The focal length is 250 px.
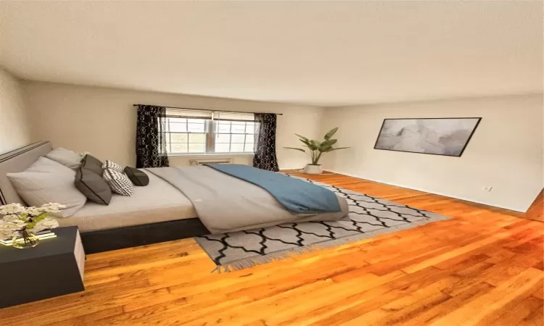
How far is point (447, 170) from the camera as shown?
473 cm

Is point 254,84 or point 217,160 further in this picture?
point 217,160

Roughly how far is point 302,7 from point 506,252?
9.80ft

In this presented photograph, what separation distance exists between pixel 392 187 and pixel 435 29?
426 centimetres

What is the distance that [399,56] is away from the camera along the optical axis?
7.20ft

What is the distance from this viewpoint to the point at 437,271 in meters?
2.09

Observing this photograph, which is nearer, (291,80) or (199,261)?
(199,261)

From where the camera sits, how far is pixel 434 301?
1707mm

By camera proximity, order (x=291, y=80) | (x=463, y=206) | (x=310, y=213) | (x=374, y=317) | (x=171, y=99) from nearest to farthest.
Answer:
(x=374, y=317) → (x=310, y=213) → (x=291, y=80) → (x=463, y=206) → (x=171, y=99)

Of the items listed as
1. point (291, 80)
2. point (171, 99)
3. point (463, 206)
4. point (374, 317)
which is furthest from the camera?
point (171, 99)

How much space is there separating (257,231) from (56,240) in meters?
1.63

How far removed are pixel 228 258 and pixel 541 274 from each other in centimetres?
263

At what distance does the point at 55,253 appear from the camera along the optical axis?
4.87 feet

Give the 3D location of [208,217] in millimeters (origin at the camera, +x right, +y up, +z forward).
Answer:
(-601, -518, 2379)

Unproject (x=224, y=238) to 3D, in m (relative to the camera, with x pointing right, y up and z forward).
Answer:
(-0.47, -0.74, 2.47)

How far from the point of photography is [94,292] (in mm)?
1613

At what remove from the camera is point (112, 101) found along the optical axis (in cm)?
469

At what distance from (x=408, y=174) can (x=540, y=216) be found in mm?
2051

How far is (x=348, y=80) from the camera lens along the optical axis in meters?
3.27

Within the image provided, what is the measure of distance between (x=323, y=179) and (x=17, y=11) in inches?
209

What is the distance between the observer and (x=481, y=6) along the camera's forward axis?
1295mm

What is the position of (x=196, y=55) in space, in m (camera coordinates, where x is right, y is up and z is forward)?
(-0.71, 1.01, 2.36)

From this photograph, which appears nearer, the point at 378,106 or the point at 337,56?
the point at 337,56
